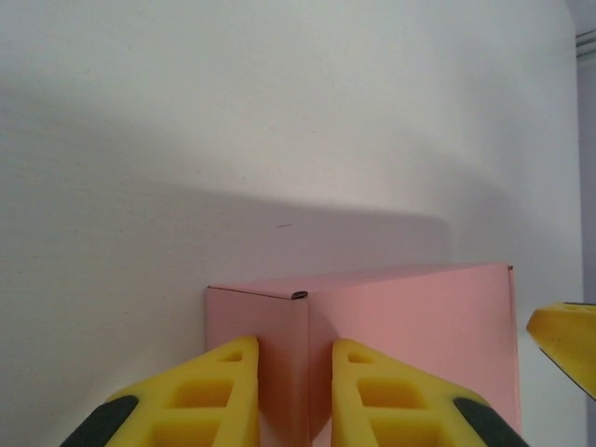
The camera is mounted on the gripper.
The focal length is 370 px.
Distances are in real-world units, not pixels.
the spot at pixel (380, 340) / the spot at pixel (467, 54) distance: 252 millimetres.
the spot at pixel (209, 45) camera range: 117 millimetres.
range to the spot at pixel (449, 140): 241 millimetres.
nearer item, the spot at pixel (380, 340) vs the spot at pixel (467, 54): The spot at pixel (380, 340).
nearer the camera, the spot at pixel (389, 220) or the spot at pixel (458, 41): The spot at pixel (389, 220).
the spot at pixel (516, 116) depth estimate: 350 millimetres.
